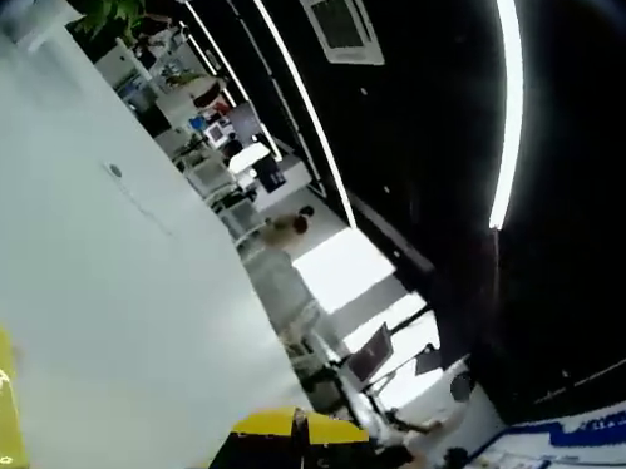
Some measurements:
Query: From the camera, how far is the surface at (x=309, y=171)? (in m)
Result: 6.326 metres
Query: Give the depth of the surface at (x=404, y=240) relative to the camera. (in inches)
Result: 166.2 inches
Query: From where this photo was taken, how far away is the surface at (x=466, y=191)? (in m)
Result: 2.389 metres
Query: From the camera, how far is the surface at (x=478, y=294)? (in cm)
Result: 87.2 centimetres
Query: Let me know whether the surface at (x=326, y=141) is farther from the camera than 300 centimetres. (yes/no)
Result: yes
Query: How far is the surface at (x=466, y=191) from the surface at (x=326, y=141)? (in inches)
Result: 96.2 inches
